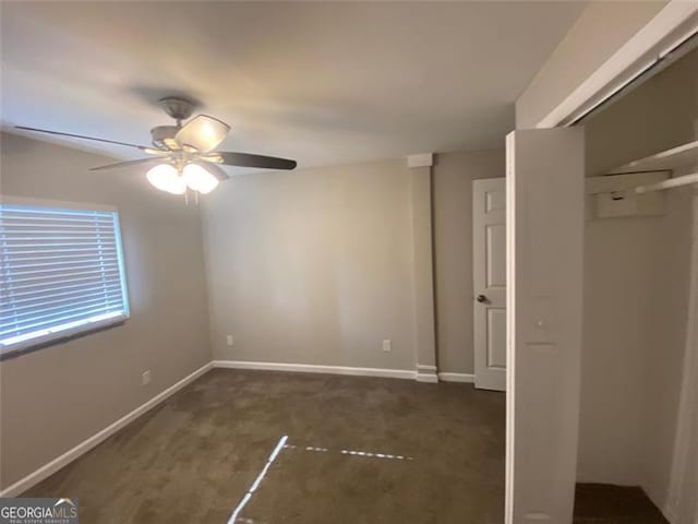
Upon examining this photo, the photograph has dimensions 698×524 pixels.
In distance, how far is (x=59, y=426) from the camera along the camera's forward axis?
2.26 m

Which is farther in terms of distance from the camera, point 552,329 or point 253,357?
point 253,357

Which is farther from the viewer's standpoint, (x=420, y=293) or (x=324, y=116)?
(x=420, y=293)

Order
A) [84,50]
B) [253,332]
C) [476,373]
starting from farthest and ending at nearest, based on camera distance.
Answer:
[253,332] → [476,373] → [84,50]

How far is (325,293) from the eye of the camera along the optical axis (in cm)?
360

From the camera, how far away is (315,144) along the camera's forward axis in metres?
2.70

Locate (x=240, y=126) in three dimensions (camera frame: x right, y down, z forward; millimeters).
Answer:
(-746, -934, 2199)

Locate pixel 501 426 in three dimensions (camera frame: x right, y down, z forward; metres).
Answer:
(1.21, 1.30, 2.54)

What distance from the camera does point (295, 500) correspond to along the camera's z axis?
74.3 inches

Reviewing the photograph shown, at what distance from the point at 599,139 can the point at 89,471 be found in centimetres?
381

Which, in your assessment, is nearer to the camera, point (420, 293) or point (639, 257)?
point (639, 257)

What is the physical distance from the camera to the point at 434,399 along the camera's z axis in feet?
9.84

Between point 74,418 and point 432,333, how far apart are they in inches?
121

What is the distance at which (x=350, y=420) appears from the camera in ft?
8.84

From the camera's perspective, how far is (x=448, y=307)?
3293 mm

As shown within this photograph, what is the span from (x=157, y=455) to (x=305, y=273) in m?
2.04

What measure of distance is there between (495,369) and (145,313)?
3387 millimetres

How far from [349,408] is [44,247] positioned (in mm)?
2649

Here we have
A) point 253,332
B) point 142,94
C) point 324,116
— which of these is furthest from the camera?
point 253,332

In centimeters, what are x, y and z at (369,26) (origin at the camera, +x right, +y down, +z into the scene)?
(8, -89, 121)

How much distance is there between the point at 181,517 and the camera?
1.79 meters

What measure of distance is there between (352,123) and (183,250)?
242 centimetres

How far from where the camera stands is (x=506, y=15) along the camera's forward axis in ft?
3.84
